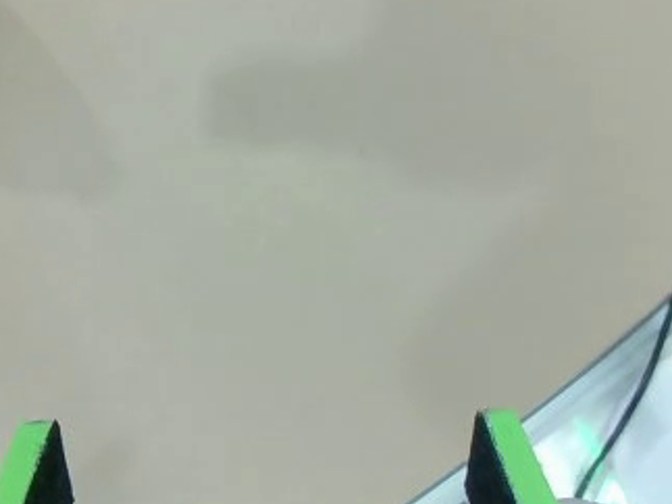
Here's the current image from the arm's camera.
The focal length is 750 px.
Does the camera see the surface at 138,455 at a greater distance than the surface at 648,153? Answer yes or no. yes
the camera and the surface at 363,477 less than 30 inches apart? Answer yes or no. yes
What distance separates the surface at 404,382 from the camera? 14.2 inches
Less than 9.1 inches between the lens and the surface at 433,182? Answer yes or no. no
At what distance from the camera does the surface at 381,338 appear? 13.8 inches
Give the depth of the surface at 192,355 relative to the camera. 13.9 inches
Distance, the surface at 433,182 to the surface at 363,477? 6.2 inches
Can you estimate how far the surface at 192,355 is from the surface at 404,382? 4.0 inches
